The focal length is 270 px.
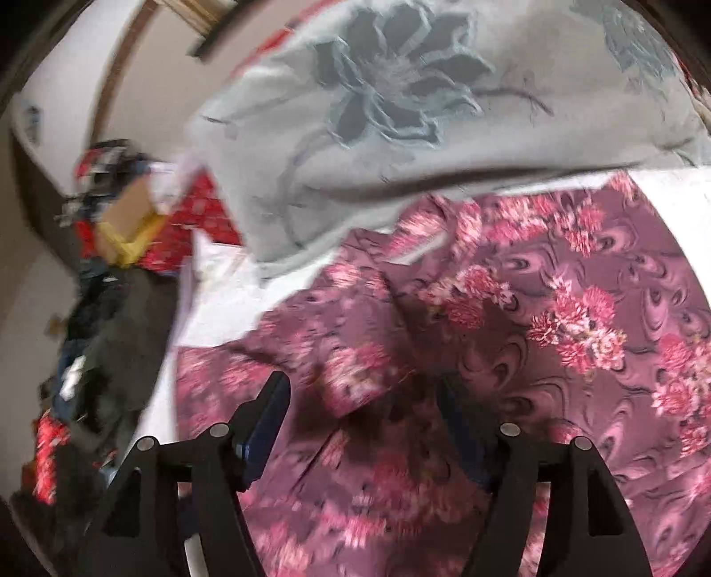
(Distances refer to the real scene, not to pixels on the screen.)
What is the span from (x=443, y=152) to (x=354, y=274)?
0.132m

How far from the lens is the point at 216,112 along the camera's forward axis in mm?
240

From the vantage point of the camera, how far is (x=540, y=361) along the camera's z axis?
0.111 metres

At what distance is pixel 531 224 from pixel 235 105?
322 mm

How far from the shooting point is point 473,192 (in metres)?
0.205

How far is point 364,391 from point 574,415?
4.51 inches

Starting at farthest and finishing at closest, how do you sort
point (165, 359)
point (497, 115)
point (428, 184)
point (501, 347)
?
point (165, 359)
point (428, 184)
point (497, 115)
point (501, 347)

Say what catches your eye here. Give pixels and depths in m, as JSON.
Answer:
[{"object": "grey cushion", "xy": [399, 110], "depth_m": 0.189}]

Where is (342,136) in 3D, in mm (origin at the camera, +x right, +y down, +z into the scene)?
(-14, -154, 219)

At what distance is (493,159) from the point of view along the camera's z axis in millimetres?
185

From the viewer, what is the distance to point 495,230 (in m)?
0.174

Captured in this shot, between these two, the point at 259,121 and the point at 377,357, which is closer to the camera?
the point at 377,357

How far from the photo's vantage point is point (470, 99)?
0.162 meters

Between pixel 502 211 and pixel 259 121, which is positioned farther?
pixel 259 121

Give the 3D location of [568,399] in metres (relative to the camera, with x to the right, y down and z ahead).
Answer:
(0.096, 0.044, 0.091)

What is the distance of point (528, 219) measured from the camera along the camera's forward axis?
0.532 feet

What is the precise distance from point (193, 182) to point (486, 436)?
0.664 metres

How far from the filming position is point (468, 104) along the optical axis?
0.165 m
